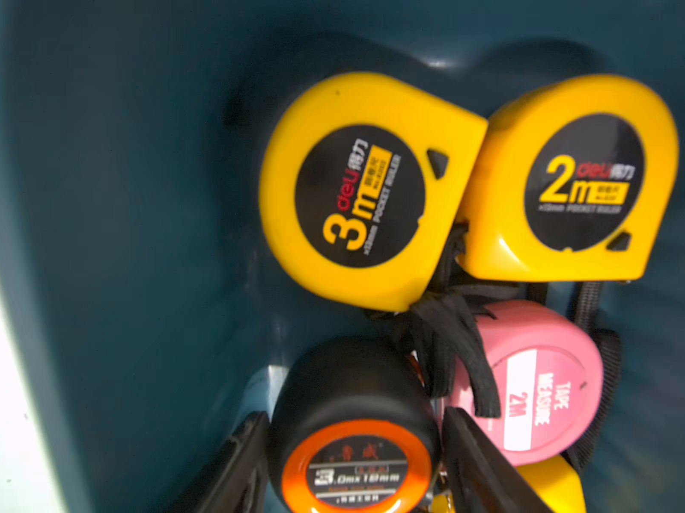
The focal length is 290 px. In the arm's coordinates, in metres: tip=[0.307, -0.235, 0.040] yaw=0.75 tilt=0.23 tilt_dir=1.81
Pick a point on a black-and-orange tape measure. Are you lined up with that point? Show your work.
Black-and-orange tape measure: at (350, 381)
Going straight down, the gripper lands at: (343, 418)
Error right in the image ≈ 0.001 m
Error up in the image ≈ 0.020 m
Image right, in the arm's axes = (cos(yaw), sin(yaw)) = (cos(0.75), sin(0.75)) = (0.732, 0.682)
Image up, in the arm's axes = (-sin(yaw), cos(yaw)) = (-0.682, 0.732)
Move = error right · image right + error up · image up = 0.001 · (0.732, 0.682) + 0.020 · (-0.682, 0.732) = (-0.013, 0.015) m
Goal = tip + move = (0.307, -0.235) + (-0.013, 0.015) = (0.294, -0.220) m
Length of the move = √((-0.013)² + 0.015²) = 0.01985 m
Lined up (within 0.02 m)? 0.01985 < 0.02, so yes
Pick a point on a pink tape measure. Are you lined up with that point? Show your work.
Pink tape measure: at (546, 390)
Going straight down, the gripper lands at: (343, 418)
Error right in the image ≈ 0.071 m
Error up in the image ≈ 0.005 m
Image right, in the arm's axes = (cos(yaw), sin(yaw)) = (cos(0.75), sin(0.75)) = (0.732, 0.682)
Image up, in the arm's axes = (-sin(yaw), cos(yaw)) = (-0.682, 0.732)
Move = error right · image right + error up · image up = 0.071 · (0.732, 0.682) + 0.005 · (-0.682, 0.732) = (0.049, 0.052) m
Goal = tip + move = (0.307, -0.235) + (0.049, 0.052) = (0.356, -0.183) m
Length of the move = √(0.049² + 0.052²) = 0.071 m
Lined up (within 0.02 m)? 0.071 ≥ 0.02, so no
